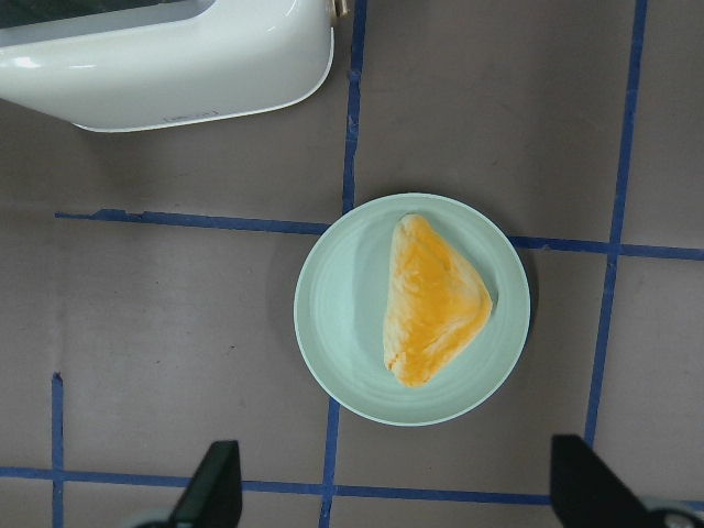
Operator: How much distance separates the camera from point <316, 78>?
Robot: around 39.9 centimeters
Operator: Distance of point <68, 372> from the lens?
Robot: around 45.4 centimeters
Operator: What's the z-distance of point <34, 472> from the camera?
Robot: around 46.4 centimeters
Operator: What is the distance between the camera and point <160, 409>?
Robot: around 46.0 centimeters
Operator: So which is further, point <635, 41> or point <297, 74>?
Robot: point <635, 41>
